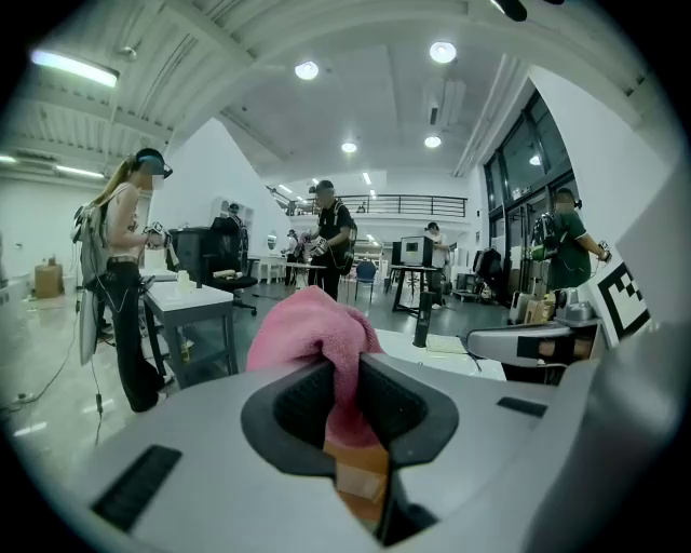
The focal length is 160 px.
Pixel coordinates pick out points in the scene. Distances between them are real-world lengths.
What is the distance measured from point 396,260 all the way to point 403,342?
256.9 cm

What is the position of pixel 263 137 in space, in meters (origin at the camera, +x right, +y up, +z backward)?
(-3.067, 5.260, -4.847)

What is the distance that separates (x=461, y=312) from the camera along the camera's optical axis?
274.2 cm

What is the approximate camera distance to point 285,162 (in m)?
6.24

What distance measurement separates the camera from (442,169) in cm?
543.6

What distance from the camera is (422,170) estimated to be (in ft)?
18.53

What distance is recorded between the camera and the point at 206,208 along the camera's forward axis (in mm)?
2306

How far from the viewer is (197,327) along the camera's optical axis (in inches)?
41.54

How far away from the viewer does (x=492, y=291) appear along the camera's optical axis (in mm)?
3487

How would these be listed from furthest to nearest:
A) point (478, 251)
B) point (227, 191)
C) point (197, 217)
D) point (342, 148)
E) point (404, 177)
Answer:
point (404, 177) → point (342, 148) → point (478, 251) → point (227, 191) → point (197, 217)

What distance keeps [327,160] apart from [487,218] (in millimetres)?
6464

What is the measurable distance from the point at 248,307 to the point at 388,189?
6509mm

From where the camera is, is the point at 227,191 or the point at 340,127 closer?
the point at 227,191

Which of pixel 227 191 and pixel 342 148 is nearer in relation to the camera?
pixel 227 191

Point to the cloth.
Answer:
(314, 335)

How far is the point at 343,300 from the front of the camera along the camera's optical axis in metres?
3.10

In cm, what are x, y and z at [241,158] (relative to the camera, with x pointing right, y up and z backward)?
(-235.1, 266.6, -293.3)

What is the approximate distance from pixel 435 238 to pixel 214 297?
3505 mm
